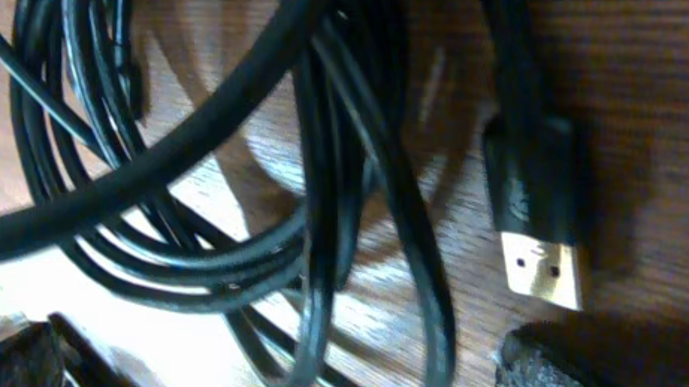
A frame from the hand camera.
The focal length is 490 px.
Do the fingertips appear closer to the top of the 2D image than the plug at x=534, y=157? No.
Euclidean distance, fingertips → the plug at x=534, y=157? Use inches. Around 2.3 inches.
